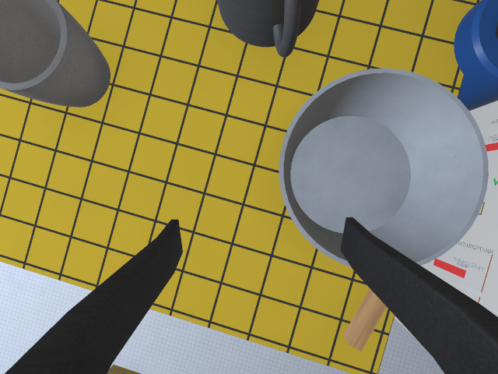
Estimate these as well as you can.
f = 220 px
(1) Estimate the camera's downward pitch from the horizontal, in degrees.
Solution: 87
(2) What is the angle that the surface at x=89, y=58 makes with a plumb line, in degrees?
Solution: 6
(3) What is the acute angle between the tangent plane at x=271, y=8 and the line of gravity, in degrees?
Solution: 0
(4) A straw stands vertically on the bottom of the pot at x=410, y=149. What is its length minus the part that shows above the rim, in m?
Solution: 0.05
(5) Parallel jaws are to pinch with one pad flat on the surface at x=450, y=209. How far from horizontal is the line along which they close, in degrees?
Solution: 10
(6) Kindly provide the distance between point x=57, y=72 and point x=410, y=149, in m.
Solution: 0.29
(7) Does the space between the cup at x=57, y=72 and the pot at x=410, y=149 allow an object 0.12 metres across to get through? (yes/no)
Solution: yes
